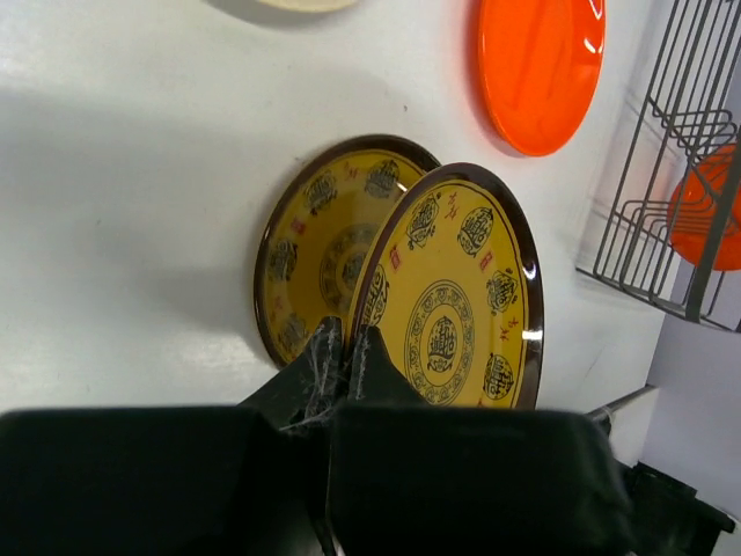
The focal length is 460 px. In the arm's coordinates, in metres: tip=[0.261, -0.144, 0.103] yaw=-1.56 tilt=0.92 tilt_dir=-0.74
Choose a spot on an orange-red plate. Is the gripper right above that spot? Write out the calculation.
Orange-red plate: pixel (541, 46)
Where the gripper would land: (230, 279)
Offset right in the picture ≈ 0.237 m
Offset up in the picture ≈ 0.135 m
Picture right, in the arm's axes = (cos(yaw), sin(yaw)) = (cos(-1.56), sin(-1.56)) = (0.011, -1.000)
Picture up, in the arm's axes = (-sin(yaw), cos(yaw)) = (1.000, 0.011)
Move = offset right × picture right + offset up × picture up = 0.237 × (0.011, -1.000) + 0.135 × (1.000, 0.011) = (0.138, -0.236) m
Goal = tip + move = (0.261, -0.144) + (0.138, -0.236) = (0.399, -0.380) m
Distance to move = √(0.138² + (-0.236)²) = 0.273 m
Lined up (within 0.02 m)? 0.273 ≥ 0.02, so no
